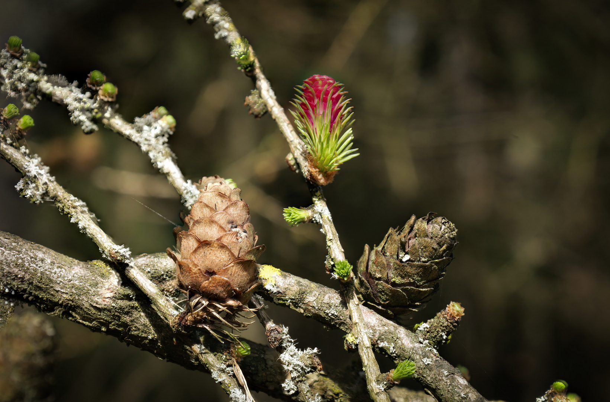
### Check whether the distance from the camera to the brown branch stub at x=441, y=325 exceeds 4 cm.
Yes

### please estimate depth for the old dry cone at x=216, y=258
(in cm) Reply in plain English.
Looking through the camera, the old dry cone at x=216, y=258 is about 7.7 cm away.

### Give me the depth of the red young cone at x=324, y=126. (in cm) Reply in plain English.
Looking through the camera, the red young cone at x=324, y=126 is about 8.9 cm away.

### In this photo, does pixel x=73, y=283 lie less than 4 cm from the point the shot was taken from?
No

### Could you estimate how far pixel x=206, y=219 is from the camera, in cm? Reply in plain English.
By my estimate, pixel x=206, y=219 is 7.9 cm from the camera.

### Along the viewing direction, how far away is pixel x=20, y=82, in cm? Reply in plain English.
Pixel x=20, y=82 sits 9.8 cm from the camera.

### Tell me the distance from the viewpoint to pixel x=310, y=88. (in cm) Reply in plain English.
Pixel x=310, y=88 sits 8.9 cm from the camera.

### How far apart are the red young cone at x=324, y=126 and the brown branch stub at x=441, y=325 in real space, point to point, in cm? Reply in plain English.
The straight-line distance between the red young cone at x=324, y=126 and the brown branch stub at x=441, y=325 is 5.5 cm.

